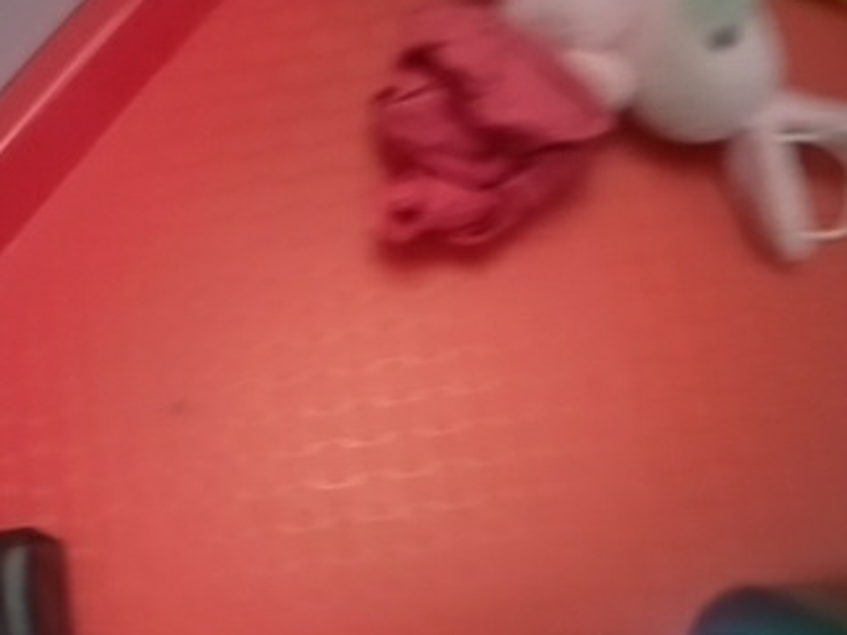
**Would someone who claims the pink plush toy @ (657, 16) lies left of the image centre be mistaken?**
yes

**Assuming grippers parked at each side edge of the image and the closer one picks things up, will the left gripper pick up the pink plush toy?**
no

